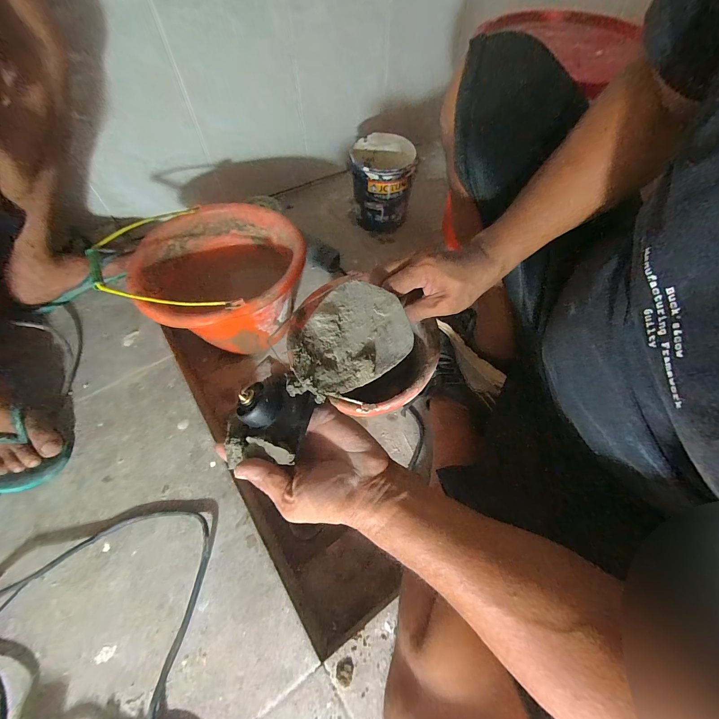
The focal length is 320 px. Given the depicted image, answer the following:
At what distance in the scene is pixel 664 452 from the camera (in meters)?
0.24

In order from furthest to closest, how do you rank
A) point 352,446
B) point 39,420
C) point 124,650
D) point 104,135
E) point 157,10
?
point 104,135, point 157,10, point 39,420, point 124,650, point 352,446

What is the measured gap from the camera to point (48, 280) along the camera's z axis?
1.944ft

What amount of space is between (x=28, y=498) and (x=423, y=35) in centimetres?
132.3

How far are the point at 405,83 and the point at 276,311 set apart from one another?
89.3 cm

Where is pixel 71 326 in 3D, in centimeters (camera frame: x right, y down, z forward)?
(-54.0, -6.3, 60.6)

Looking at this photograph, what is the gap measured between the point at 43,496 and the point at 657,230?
0.74m

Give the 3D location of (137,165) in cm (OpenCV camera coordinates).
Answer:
(-48.8, -42.5, 70.9)

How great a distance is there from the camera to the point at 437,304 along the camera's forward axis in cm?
37.4

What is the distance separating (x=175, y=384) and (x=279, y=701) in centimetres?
44.7

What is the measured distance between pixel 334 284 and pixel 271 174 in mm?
529

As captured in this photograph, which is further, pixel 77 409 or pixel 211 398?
pixel 211 398

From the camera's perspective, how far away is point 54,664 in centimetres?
36.9

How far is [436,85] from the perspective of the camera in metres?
1.03

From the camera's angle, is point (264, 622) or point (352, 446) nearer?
point (352, 446)

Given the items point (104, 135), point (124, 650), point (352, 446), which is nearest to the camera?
point (352, 446)

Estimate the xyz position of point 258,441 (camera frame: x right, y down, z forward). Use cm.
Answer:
(-9.2, 7.5, 29.7)

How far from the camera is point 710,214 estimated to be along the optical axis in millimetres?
180

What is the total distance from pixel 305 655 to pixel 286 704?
0.04 m

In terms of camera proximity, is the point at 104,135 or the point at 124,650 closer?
the point at 124,650

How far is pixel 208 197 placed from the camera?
830 millimetres

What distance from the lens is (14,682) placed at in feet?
1.18

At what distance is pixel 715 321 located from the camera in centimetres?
18.2
